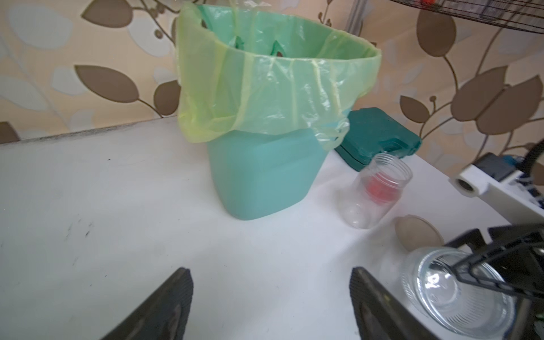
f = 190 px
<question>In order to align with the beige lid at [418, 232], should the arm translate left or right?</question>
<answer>right</answer>
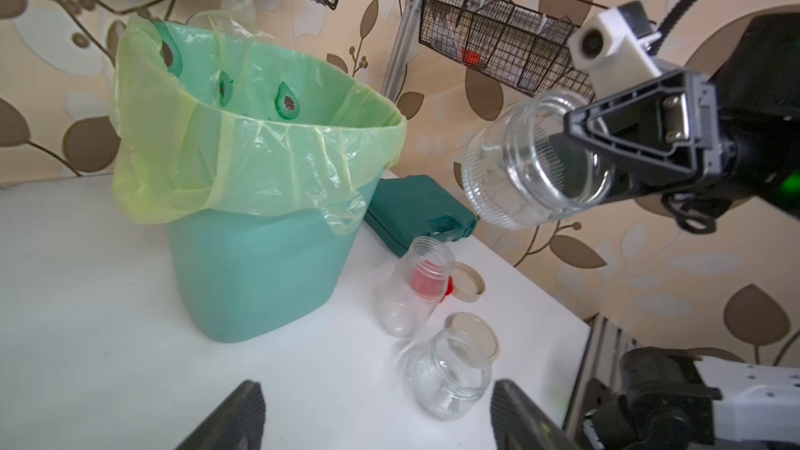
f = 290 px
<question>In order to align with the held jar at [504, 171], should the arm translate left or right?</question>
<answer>right</answer>
